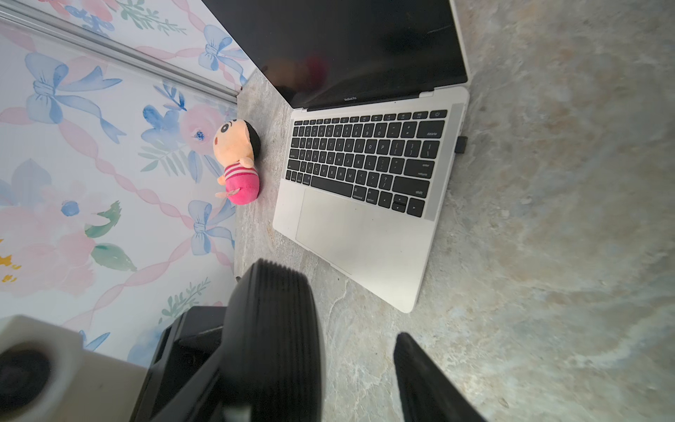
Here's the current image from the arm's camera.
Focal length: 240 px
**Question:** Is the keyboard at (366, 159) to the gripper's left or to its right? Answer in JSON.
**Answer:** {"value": "right"}

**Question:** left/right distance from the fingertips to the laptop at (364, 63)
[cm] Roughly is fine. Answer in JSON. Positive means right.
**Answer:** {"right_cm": 4}

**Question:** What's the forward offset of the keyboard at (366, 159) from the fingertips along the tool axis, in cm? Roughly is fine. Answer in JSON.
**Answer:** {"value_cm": 24}

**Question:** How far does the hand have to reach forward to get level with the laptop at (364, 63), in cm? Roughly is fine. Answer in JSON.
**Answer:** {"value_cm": 23}

